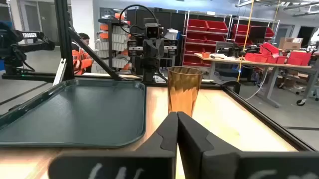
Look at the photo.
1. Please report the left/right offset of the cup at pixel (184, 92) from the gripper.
Right 48 mm
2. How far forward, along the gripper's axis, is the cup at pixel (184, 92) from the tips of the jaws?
263 mm
